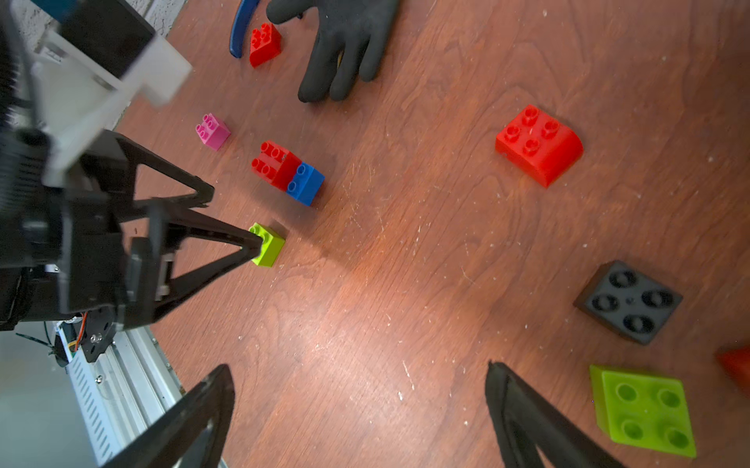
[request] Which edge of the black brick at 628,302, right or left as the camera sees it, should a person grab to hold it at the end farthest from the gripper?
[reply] Right.
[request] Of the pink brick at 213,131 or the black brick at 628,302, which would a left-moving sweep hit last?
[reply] The pink brick.
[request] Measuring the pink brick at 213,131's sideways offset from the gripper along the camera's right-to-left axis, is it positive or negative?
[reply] Positive.
